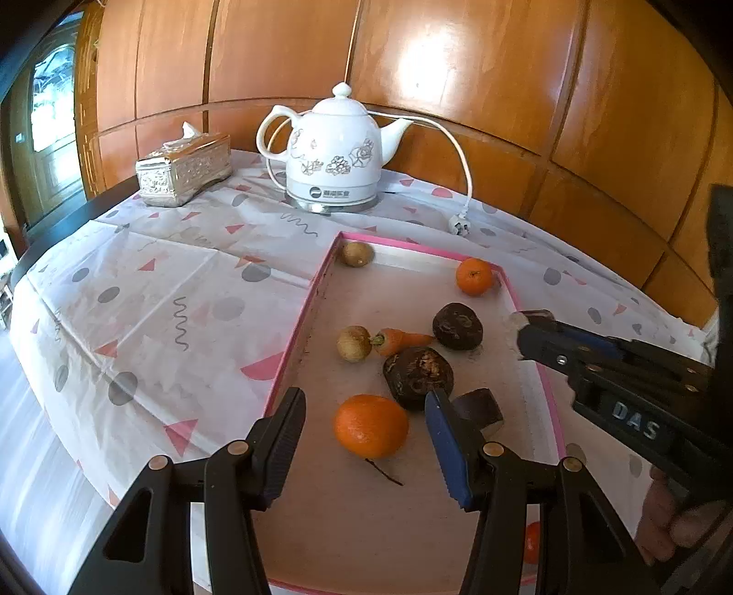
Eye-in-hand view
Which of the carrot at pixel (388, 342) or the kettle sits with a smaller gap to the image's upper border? The kettle.
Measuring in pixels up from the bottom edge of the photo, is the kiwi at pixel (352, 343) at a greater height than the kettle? No.
